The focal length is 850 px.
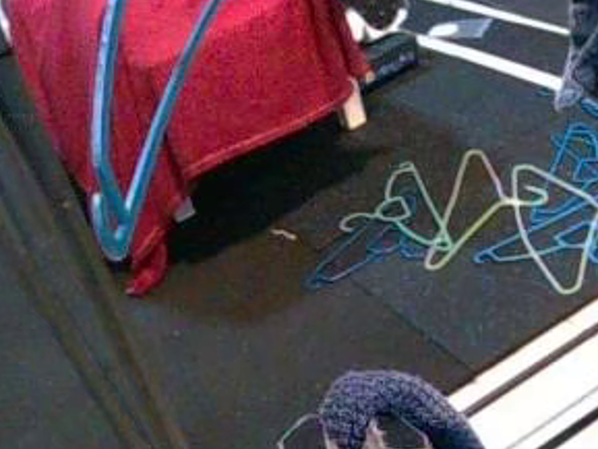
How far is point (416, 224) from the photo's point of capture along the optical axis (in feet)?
5.304

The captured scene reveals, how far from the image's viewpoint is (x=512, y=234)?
4.984ft

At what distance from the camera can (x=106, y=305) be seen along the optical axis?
1.481 feet

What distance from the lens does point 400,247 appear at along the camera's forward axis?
1.574 metres

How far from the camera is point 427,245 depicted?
5.094 feet

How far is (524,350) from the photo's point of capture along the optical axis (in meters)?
1.278

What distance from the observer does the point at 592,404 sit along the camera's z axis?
3.794 feet

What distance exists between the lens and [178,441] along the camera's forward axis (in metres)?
0.524
